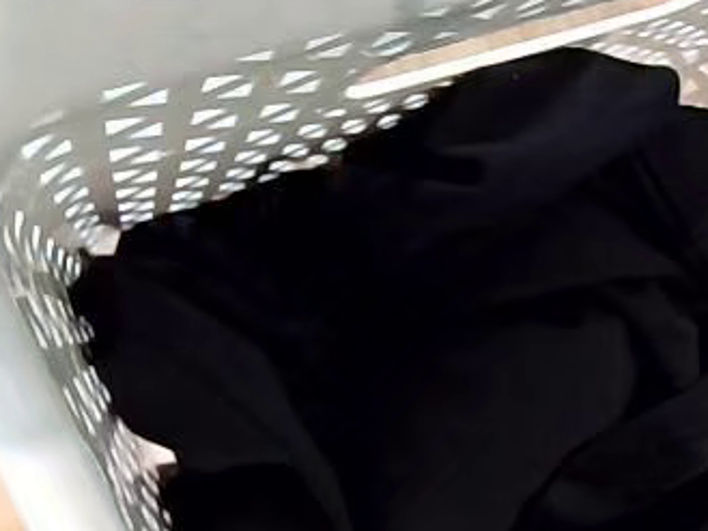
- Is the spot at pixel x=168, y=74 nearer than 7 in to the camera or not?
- yep
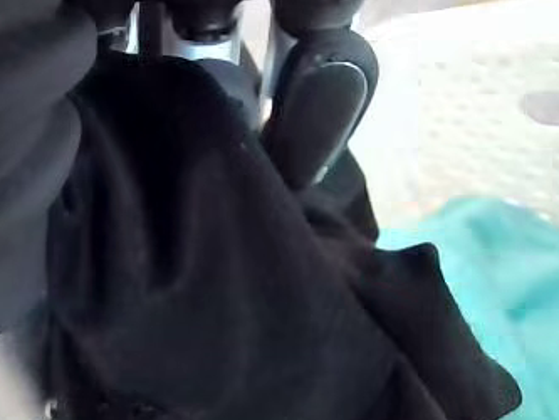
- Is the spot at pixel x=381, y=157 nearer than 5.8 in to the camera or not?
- nope
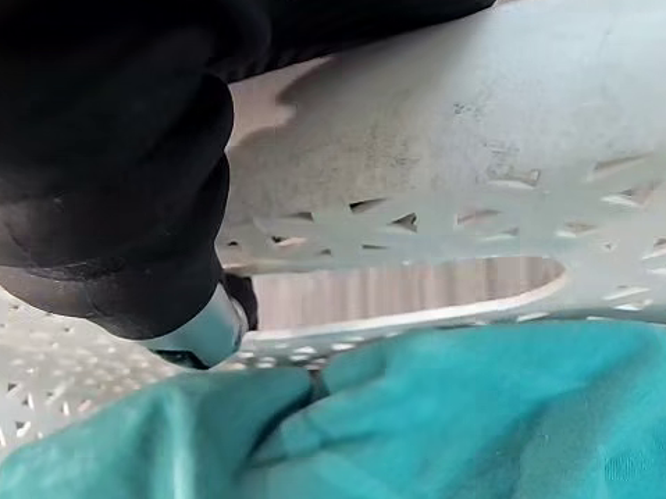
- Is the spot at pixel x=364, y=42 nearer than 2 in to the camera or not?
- nope
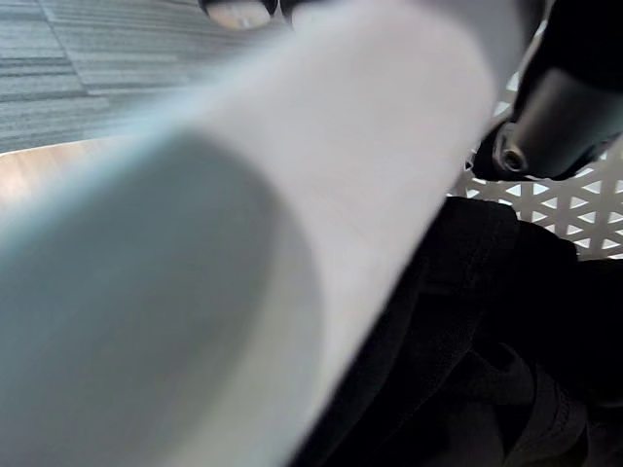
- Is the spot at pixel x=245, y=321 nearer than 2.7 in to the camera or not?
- yep
